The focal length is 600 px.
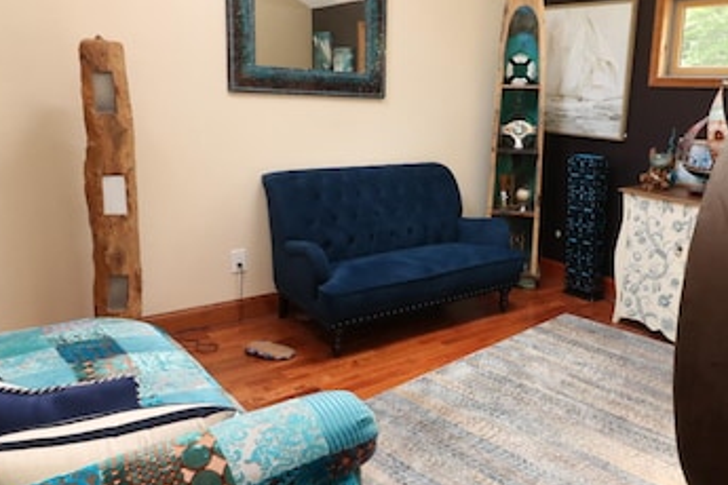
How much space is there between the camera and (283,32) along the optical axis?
348 centimetres

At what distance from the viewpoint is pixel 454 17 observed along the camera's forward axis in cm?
411

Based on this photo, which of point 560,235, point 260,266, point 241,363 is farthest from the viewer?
point 560,235

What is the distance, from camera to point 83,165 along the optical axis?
121 inches

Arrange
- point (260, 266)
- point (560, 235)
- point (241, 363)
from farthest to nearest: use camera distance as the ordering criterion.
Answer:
point (560, 235) → point (260, 266) → point (241, 363)

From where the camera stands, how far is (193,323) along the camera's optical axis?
349 cm

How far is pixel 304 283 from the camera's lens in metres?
3.20

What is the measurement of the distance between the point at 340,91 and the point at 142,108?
109 centimetres

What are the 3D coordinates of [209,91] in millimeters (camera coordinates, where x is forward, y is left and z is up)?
(3330, 762, 779)

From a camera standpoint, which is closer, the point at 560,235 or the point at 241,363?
the point at 241,363

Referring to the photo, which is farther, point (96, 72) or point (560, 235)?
point (560, 235)

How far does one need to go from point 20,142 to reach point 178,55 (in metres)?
0.80

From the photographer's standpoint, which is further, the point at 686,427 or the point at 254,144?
the point at 254,144

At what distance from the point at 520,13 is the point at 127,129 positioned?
8.91 ft

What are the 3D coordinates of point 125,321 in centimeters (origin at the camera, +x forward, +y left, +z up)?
(237, 83, -29)

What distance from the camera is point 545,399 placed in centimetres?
259

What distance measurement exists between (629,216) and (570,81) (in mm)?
1333

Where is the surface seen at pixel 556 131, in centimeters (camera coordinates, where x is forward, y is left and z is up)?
(437, -146, 84)

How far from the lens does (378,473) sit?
2.15 m

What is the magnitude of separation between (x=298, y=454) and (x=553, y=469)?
4.38 ft

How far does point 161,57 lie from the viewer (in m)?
3.18

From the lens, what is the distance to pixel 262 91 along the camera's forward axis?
136 inches

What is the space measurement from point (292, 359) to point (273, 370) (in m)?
0.13
